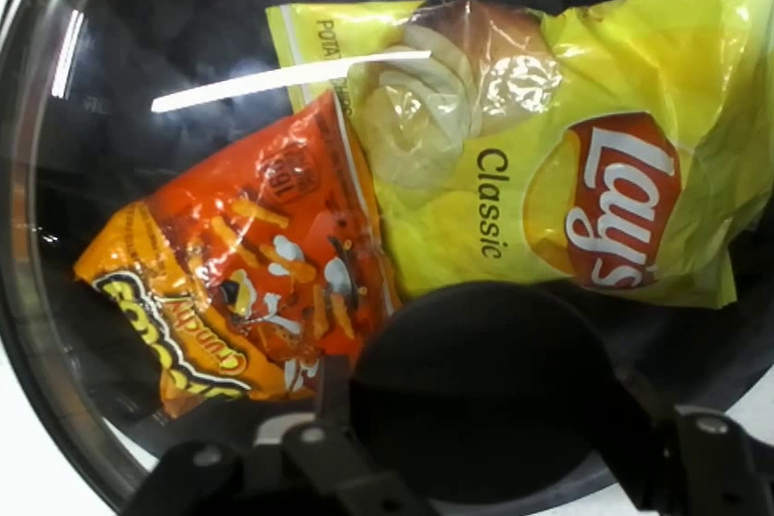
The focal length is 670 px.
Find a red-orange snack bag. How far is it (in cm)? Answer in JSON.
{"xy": [240, 263], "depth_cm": 22.5}
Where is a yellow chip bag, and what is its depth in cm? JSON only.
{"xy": [571, 132], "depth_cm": 19.9}
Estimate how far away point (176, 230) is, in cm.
22.8
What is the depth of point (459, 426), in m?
0.15
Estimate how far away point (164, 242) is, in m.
0.23
